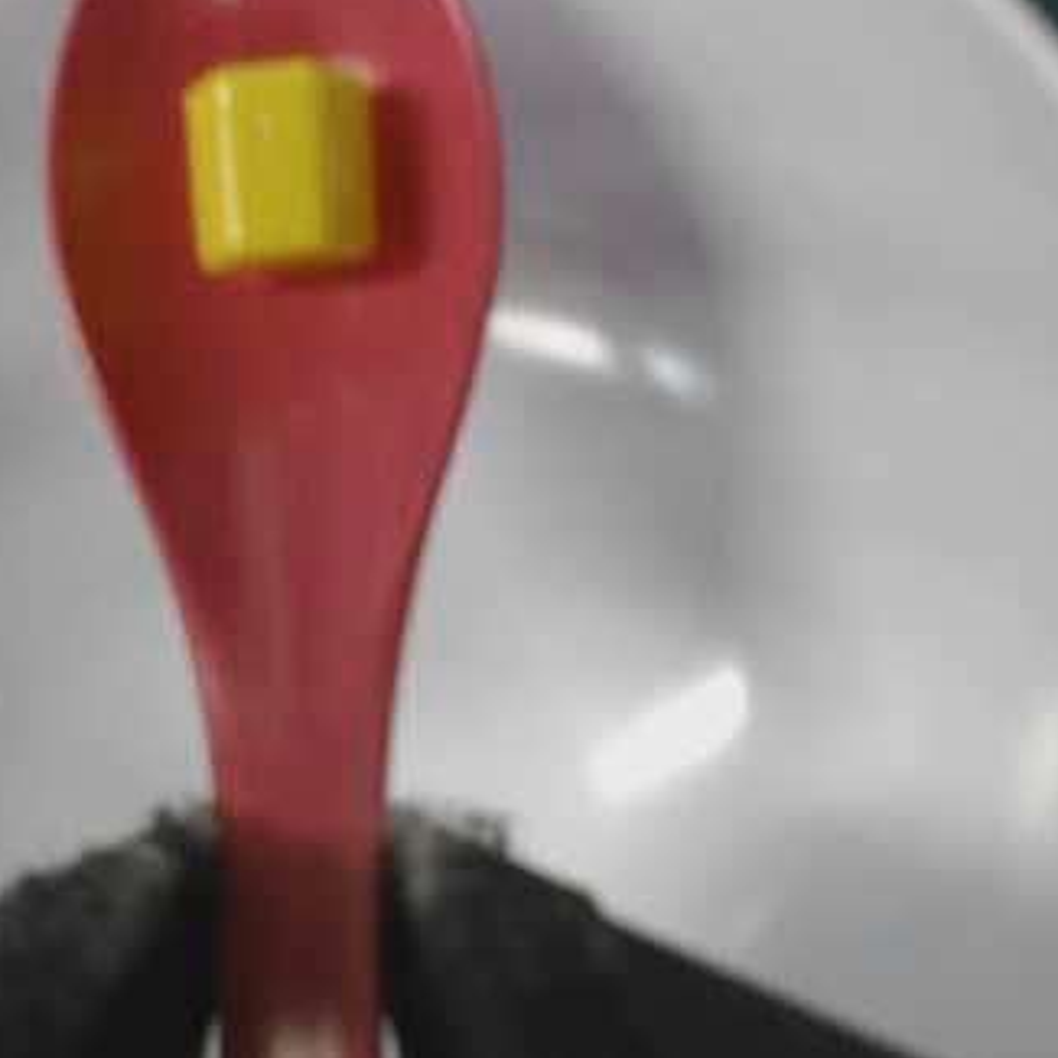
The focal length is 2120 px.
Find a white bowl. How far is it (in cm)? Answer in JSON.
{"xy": [851, 610], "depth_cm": 20.9}
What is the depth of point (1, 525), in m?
0.226
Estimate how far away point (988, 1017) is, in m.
0.186
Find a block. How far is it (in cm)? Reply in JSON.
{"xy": [281, 128], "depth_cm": 16.1}
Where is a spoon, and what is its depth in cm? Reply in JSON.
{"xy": [288, 405], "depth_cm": 16.8}
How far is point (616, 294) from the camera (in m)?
0.218
